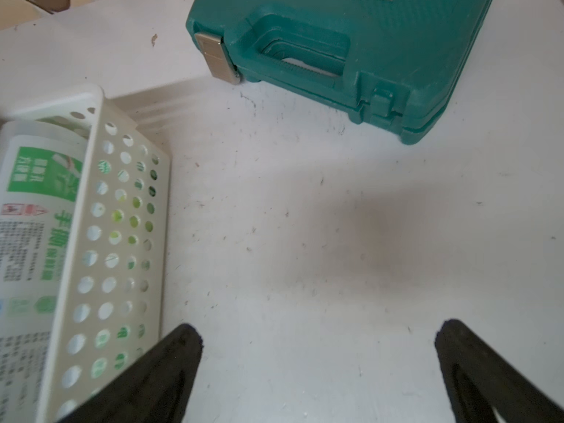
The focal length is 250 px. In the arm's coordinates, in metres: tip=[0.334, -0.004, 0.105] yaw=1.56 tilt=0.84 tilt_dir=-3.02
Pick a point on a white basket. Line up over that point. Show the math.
White basket: at (123, 188)
Going straight down, the gripper lands at: (329, 322)
Gap right in the picture ≈ -0.145 m
Gap up in the picture ≈ 0.084 m
Picture right, in the arm's axes = (cos(yaw), sin(yaw)) = (cos(1.56), sin(1.56)) = (0.011, 1.000)
Picture up, in the arm's axes = (-sin(yaw), cos(yaw)) = (-1.000, 0.011)
Move = gap right · picture right + gap up · picture up = -0.145 · (0.011, 1.000) + 0.084 · (-1.000, 0.011) = (-0.086, -0.144) m
Target = tip + move = (0.334, -0.004) + (-0.086, -0.144) = (0.248, -0.148) m
Length of the move = √((-0.086)² + (-0.144)²) = 0.168 m
Already lined up (within 0.02 m)? 0.168 ≥ 0.02, so no
